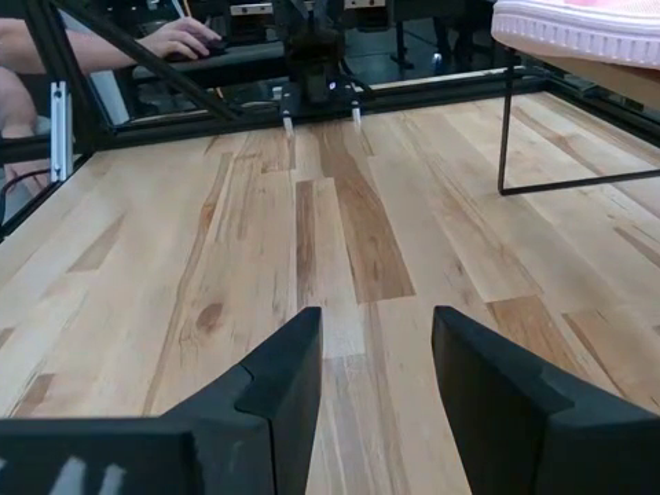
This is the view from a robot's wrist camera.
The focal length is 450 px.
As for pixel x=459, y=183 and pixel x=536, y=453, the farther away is pixel x=459, y=183.
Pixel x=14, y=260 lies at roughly 44 centimeters from the camera.
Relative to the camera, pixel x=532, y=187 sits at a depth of 44 centimeters.
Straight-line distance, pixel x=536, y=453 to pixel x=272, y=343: 5 centimeters.
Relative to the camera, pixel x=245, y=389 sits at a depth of 7 centimeters.
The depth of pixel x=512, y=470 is 7 centimeters.
